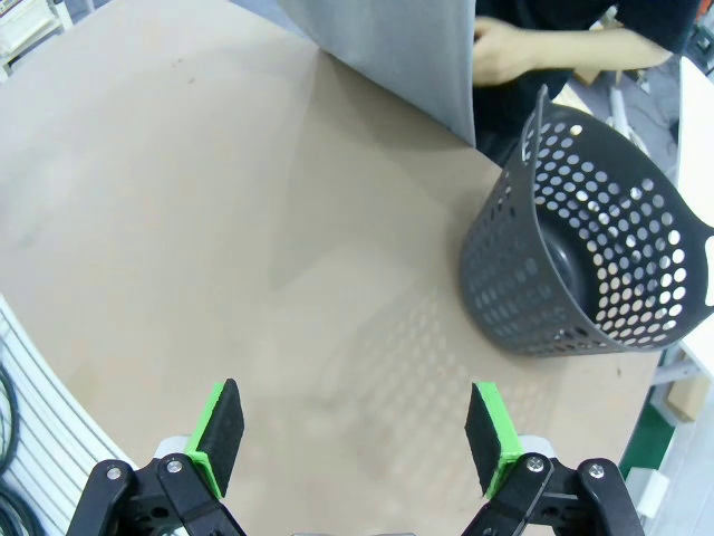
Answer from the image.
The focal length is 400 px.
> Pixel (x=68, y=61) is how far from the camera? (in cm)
50.0 cm
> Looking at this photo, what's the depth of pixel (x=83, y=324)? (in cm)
38.4 cm
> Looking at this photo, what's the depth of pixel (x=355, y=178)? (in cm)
49.9 cm
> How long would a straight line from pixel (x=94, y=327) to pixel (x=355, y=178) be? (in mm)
362 mm
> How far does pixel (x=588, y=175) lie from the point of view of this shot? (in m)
0.406 m
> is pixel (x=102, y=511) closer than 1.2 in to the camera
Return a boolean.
false
